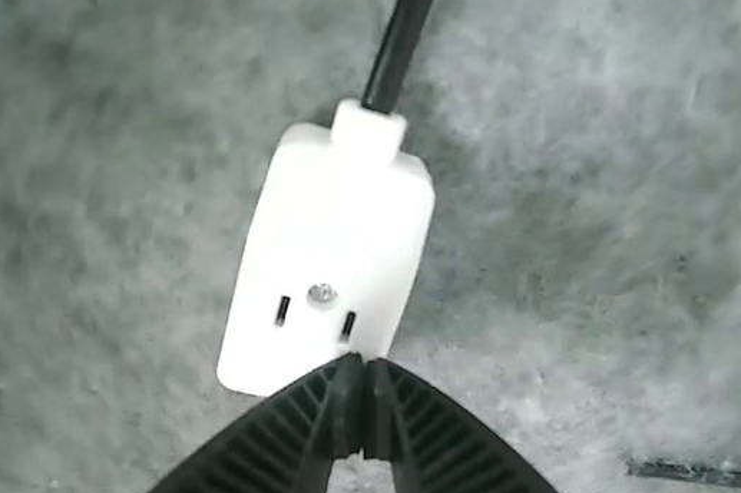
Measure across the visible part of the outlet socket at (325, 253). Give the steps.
True size ≈ 3.0 cm
Edge pixels: (249, 234), (415, 277)
Size in the image = √((415 − 249)² + (277 − 234)²) = 171 px
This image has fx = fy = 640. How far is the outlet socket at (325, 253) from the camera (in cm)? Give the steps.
Depth = focal length × true size ÷ size in the image = 640 × 3.0 ÷ 171 = 11.2 cm
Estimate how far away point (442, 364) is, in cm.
14.2
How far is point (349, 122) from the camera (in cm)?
10.4
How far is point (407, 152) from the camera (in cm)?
12.1
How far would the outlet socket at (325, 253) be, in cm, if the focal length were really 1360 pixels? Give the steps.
Depth = focal length × true size ÷ size in the image = 1360 × 3.0 ÷ 171 = 23.9 cm
